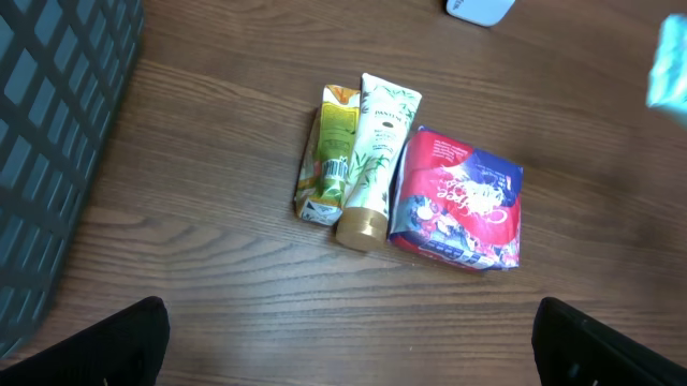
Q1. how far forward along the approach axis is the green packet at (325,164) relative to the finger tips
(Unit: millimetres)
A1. 224 millimetres.

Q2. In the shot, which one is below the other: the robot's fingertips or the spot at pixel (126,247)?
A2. The robot's fingertips.

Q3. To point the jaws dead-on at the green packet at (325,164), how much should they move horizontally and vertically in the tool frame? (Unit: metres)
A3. Left by 0.017 metres, then down by 0.043 metres.

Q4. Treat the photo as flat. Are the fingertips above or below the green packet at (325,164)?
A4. Below.

